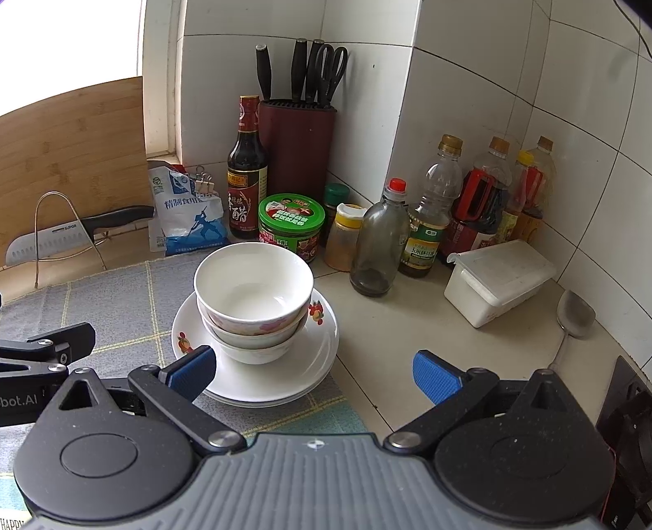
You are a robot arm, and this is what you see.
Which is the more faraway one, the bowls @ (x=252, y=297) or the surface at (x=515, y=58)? In terms of distance to the camera, between the bowls @ (x=252, y=297) and the surface at (x=515, y=58) the larger belongs to the surface at (x=515, y=58).
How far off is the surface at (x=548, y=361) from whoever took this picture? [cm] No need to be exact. In camera coordinates, the surface at (x=548, y=361) has a depth of 38 centimeters.
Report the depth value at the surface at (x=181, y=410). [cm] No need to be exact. The depth of the surface at (x=181, y=410) is 6 centimeters.
